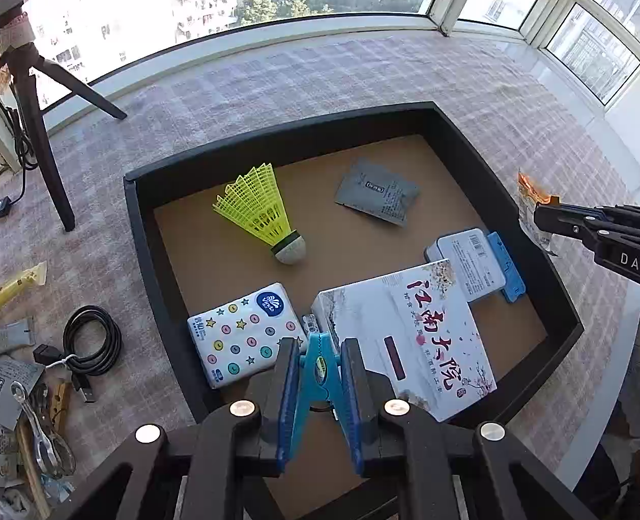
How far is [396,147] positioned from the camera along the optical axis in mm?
345

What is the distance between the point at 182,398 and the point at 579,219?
0.31 metres

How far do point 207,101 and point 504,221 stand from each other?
0.38 meters

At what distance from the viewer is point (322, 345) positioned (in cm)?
11.2

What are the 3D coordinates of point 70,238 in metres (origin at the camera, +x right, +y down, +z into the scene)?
(-0.243, -0.022, 0.233)

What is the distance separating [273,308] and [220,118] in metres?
0.24

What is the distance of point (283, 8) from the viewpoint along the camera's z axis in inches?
15.27

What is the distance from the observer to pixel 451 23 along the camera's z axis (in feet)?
1.81

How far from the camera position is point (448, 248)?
266 mm

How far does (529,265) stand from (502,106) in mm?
372

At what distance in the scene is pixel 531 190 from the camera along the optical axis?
0.19 meters

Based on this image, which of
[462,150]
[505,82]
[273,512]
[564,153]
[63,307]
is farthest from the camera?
[505,82]

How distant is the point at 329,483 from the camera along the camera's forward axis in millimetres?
194

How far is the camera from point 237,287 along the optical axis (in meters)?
0.25

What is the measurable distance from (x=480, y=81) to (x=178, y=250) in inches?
24.25

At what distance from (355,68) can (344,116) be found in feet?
0.66

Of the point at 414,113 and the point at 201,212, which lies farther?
the point at 414,113

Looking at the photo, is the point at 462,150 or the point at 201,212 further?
the point at 462,150

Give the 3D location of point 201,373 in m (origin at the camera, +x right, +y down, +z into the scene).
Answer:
(-0.079, 0.075, 0.186)

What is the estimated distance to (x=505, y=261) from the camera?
0.979 ft

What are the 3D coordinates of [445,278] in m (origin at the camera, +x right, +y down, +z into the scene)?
(0.102, 0.015, 0.238)

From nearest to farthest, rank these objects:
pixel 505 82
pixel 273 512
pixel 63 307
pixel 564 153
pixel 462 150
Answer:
pixel 273 512, pixel 63 307, pixel 462 150, pixel 564 153, pixel 505 82

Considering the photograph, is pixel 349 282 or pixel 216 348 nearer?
pixel 216 348
